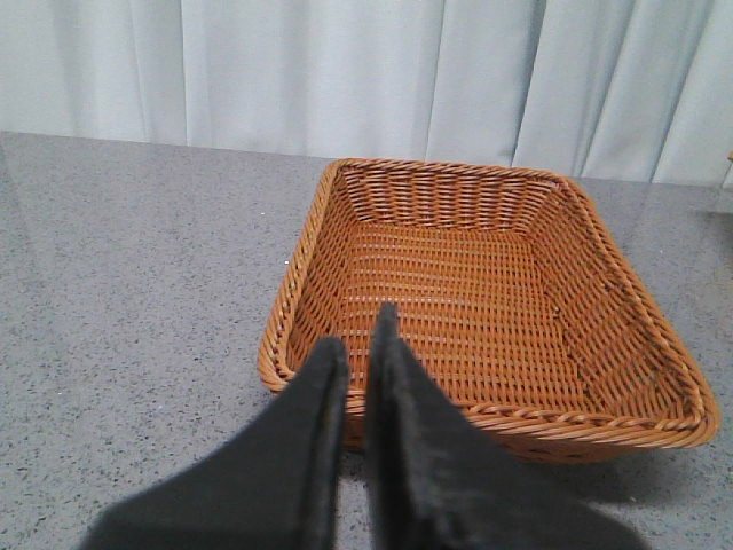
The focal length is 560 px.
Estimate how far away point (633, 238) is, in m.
0.604
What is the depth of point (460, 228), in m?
0.572
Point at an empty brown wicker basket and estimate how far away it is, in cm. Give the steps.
Location: (298, 265)
Edges: (277, 295), (669, 324)
Apparent size = √((669 − 277)² + (324 − 295)²) = 393 px
Real size ≈ 24.3 cm
Distance from the camera = focal length × real size ÷ apparent size = 560 × 24.3 ÷ 393 = 34.6 cm
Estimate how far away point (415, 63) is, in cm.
69.2
